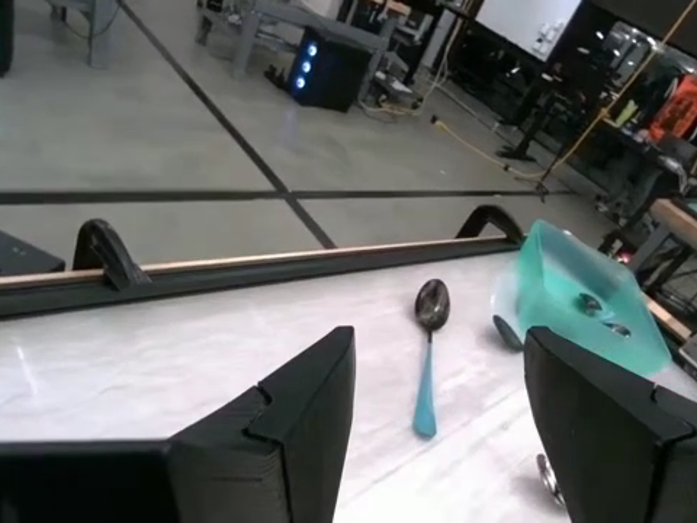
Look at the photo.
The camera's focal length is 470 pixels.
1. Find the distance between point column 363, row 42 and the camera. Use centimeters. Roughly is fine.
Approx. 332 centimeters
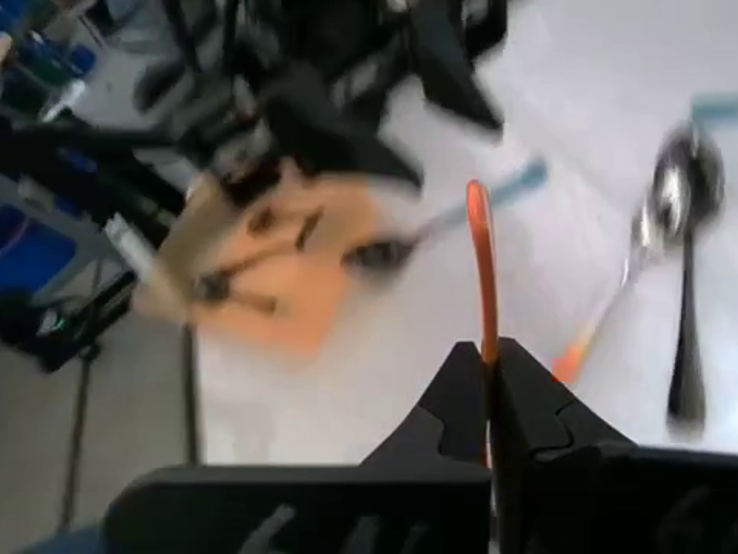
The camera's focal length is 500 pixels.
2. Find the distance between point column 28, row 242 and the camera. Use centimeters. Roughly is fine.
Approx. 213 centimeters
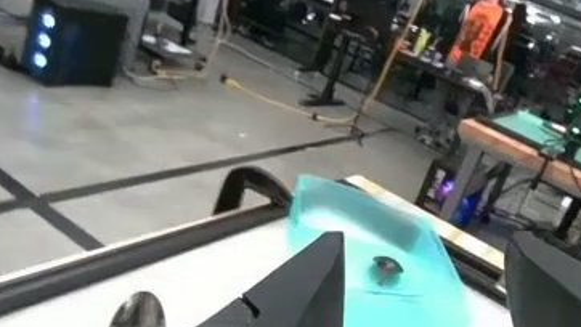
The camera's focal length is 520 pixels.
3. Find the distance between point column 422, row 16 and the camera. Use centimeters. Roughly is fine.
Approx. 413 centimeters
